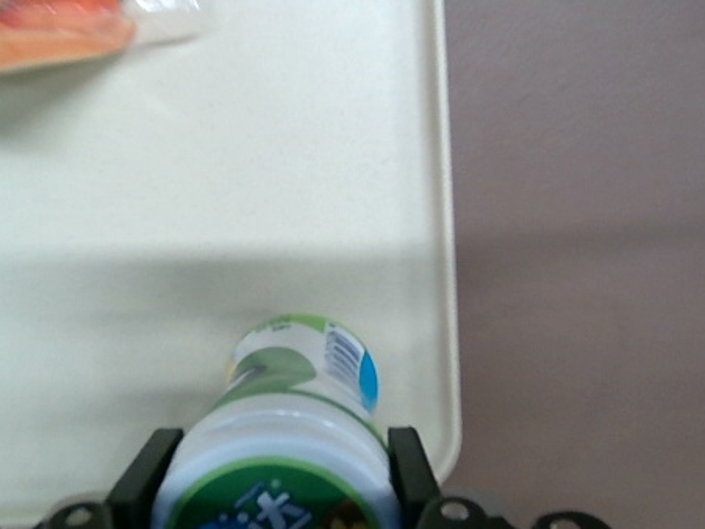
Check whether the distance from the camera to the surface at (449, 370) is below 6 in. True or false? false
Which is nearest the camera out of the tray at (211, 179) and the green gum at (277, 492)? green gum
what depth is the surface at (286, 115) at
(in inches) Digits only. 10.0
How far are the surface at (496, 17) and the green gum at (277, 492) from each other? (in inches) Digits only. 8.3
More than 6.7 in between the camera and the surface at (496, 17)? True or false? true
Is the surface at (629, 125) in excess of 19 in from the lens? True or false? false
